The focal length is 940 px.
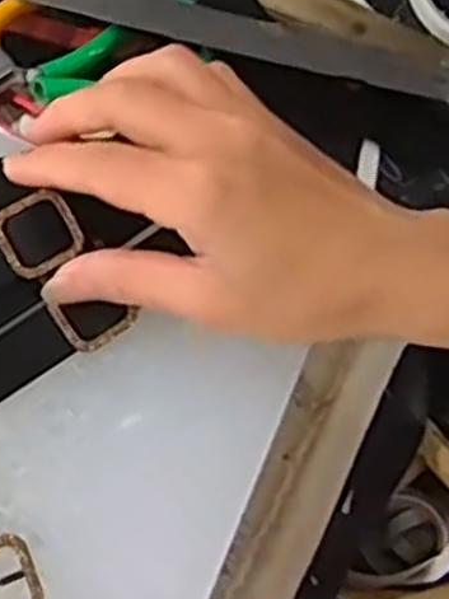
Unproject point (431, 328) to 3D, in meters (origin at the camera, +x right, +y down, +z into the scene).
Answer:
(0.065, 0.009, 0.305)

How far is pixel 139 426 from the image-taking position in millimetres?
328

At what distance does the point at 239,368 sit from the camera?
333 millimetres

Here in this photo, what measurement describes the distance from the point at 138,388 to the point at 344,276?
0.283ft

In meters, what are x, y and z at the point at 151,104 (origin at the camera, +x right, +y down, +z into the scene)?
(-0.024, -0.064, 0.305)

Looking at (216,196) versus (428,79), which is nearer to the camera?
(216,196)

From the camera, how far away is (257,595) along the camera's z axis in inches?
13.43

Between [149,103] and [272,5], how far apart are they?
0.149 meters

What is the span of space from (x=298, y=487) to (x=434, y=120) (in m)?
0.182

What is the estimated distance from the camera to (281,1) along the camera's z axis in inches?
16.88

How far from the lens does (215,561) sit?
1.060 ft

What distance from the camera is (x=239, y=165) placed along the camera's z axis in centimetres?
29.0

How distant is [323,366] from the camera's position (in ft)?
1.211

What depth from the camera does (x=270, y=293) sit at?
0.299 m

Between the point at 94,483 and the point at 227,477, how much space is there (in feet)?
0.151

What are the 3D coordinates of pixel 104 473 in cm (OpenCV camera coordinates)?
(-4.2, 6.0, 32.3)

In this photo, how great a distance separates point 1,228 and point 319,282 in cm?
11.5

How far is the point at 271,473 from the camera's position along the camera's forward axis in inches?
13.77

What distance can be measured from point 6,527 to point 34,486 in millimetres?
16
